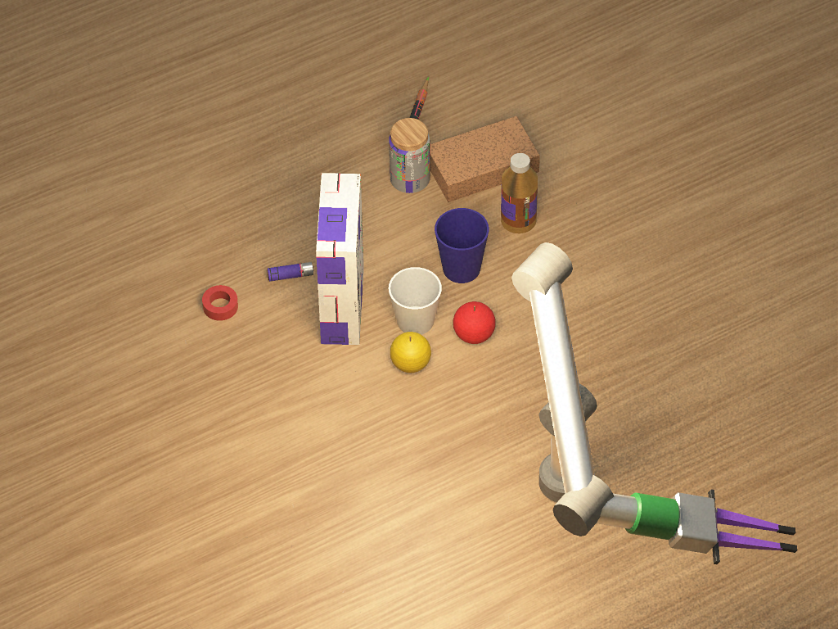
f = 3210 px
Q: how far away is point 564,454 from the camera in this shot
[a] 2.53 m
[b] 4.35 m
A: b
Q: i need the depth for the battery located at 290,271
[a] 1.82 m
[b] 8.25 m
[c] 4.98 m
[d] 3.01 m
A: c
Q: what depth is the cup located at 461,243 at
[a] 5.00 m
[b] 2.92 m
[c] 1.70 m
[d] 0.99 m
A: a
Q: how far away is point 391,521 from the camera in this shot
[a] 4.72 m
[b] 0.83 m
[c] 2.64 m
[d] 1.48 m
A: a
Q: At what distance from the camera does point 462,98 appear?
[a] 11.27 m
[b] 5.22 m
A: b
